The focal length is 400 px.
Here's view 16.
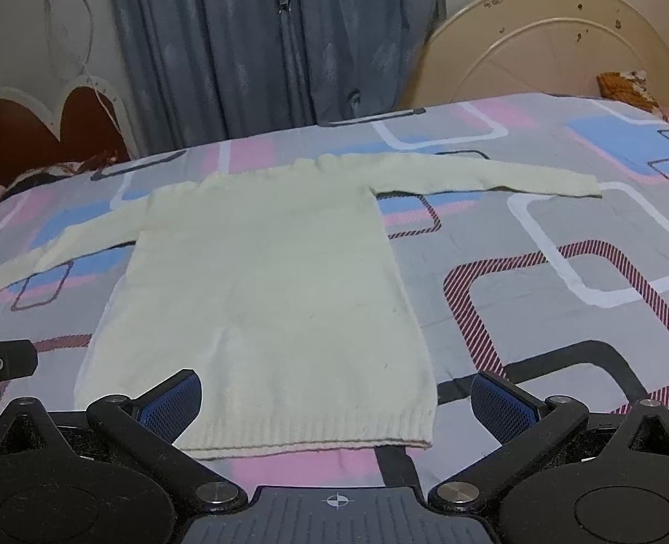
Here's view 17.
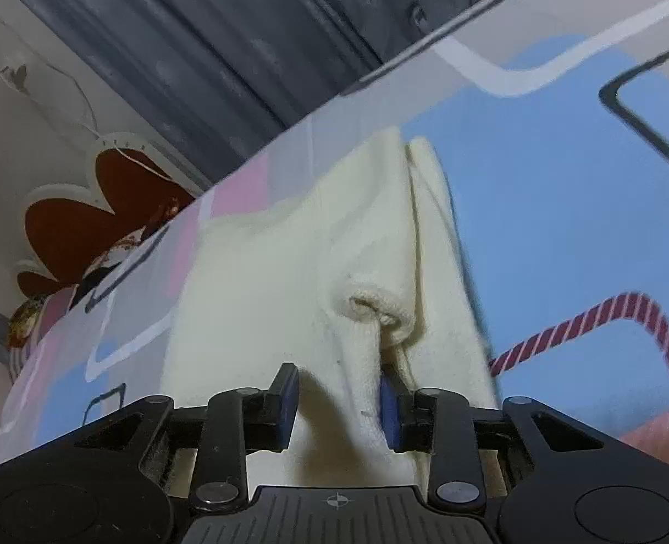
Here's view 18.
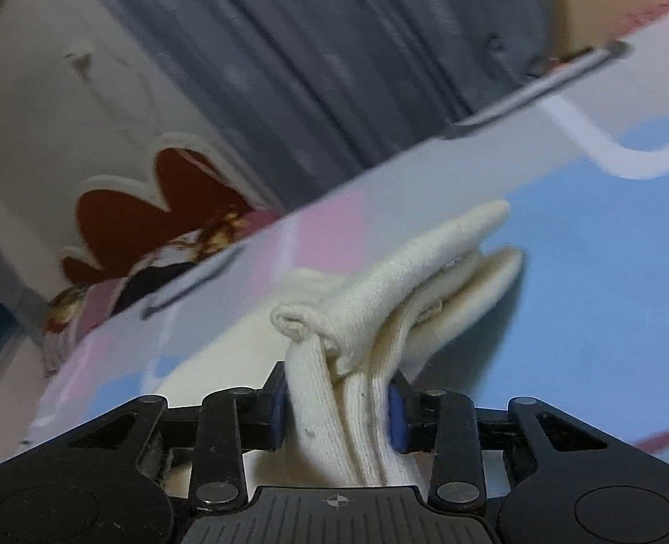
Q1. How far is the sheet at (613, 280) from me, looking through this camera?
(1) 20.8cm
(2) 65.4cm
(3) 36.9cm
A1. 1

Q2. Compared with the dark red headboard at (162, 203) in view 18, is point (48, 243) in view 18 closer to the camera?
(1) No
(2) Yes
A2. 1

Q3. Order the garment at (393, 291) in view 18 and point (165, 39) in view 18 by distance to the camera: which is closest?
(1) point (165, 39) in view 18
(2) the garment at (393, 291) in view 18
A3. 2

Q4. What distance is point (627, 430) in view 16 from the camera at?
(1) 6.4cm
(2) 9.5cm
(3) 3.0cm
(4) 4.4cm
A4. 1

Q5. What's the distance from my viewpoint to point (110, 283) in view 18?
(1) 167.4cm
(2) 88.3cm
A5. 1

